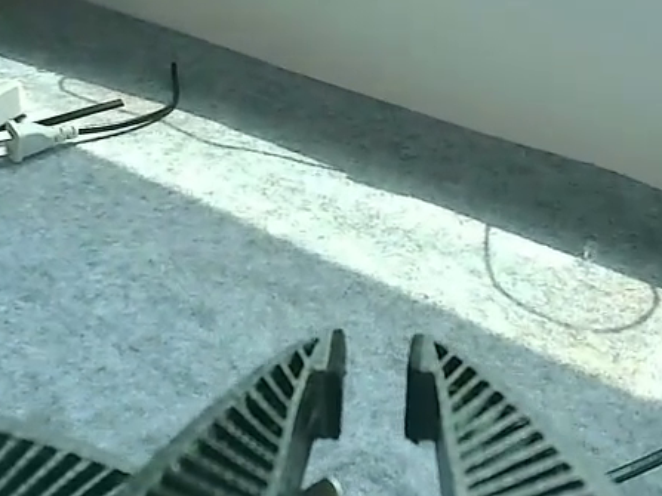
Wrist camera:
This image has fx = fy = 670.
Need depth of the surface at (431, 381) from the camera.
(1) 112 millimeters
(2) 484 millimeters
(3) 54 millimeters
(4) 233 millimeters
(1)
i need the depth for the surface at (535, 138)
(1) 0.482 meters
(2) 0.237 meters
(1)
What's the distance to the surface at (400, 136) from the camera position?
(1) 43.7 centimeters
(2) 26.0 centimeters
(1)
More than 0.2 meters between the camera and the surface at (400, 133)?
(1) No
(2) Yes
(2)
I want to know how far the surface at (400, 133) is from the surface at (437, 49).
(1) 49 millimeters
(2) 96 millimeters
(2)
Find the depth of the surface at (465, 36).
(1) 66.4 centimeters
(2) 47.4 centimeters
(2)
